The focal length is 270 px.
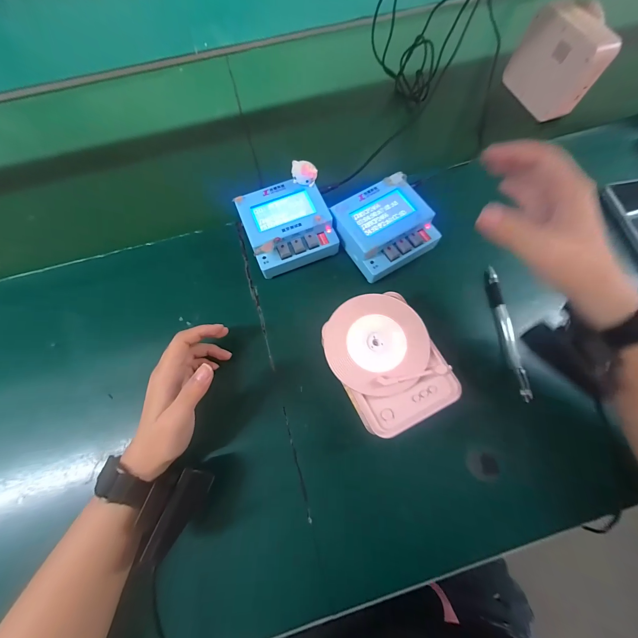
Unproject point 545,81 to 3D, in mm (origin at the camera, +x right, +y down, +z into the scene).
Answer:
(349, -366, 418)

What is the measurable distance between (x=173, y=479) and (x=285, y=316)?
0.667 ft

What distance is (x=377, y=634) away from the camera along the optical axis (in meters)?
0.299

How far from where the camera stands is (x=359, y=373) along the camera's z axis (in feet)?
0.858

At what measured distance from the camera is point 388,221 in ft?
1.055

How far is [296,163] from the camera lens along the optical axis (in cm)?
32.0

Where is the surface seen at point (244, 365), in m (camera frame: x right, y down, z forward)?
(-0.085, 0.053, 0.310)

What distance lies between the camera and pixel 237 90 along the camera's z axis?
55.3 cm

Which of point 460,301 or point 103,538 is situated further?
point 460,301

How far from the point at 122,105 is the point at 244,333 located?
2.523 ft

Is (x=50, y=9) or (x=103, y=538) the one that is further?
(x=50, y=9)

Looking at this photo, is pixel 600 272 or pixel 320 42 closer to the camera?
pixel 600 272

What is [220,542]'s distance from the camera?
0.265 m

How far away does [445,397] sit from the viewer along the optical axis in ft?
0.843

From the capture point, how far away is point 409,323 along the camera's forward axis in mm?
276

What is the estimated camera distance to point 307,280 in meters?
0.363

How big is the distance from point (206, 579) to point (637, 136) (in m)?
0.807

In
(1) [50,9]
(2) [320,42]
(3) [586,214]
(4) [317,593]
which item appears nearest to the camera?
(3) [586,214]

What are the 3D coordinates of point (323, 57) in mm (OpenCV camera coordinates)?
(8, -530, 550)

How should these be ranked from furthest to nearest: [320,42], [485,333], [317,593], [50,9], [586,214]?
[50,9] → [320,42] → [485,333] → [317,593] → [586,214]

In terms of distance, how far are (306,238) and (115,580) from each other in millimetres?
365

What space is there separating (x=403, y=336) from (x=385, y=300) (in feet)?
0.137

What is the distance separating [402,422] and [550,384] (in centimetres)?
15.8
